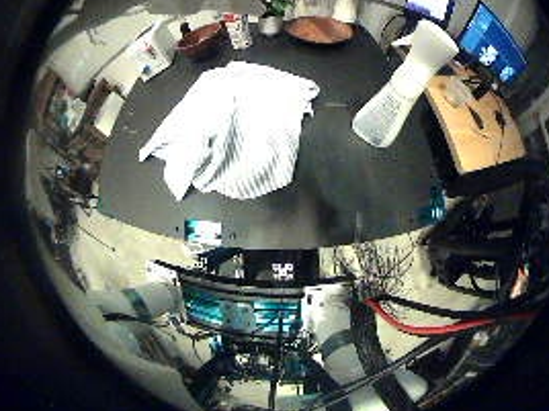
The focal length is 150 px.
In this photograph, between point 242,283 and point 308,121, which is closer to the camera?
point 308,121

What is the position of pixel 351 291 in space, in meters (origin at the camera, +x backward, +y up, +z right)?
(-0.338, -0.222, 0.171)

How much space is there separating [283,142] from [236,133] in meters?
0.119

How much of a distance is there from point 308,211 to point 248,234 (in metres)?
0.121

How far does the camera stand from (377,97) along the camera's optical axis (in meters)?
0.173

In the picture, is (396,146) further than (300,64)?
No

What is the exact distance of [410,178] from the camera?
261mm

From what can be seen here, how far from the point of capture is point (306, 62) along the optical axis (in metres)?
0.322

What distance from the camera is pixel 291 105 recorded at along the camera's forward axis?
27.2cm

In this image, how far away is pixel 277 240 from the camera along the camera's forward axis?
0.300 m

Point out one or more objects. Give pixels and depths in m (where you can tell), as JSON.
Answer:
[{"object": "brown bowl", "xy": [322, 31], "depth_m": 0.292}, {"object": "white spray bottle", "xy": [402, 93], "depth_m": 0.126}, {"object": "dark table", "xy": [345, 185], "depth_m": 0.286}, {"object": "wooden desk", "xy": [472, 129]}]

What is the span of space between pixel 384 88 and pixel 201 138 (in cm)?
34.8

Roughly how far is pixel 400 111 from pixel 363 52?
1.391 feet

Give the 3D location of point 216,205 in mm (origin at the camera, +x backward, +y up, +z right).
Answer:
(-324, -4, -121)

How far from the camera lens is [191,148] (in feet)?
0.905

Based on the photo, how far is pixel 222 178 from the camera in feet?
0.996

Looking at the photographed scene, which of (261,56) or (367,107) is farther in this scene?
(261,56)

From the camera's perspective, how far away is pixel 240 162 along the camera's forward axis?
12.29 inches
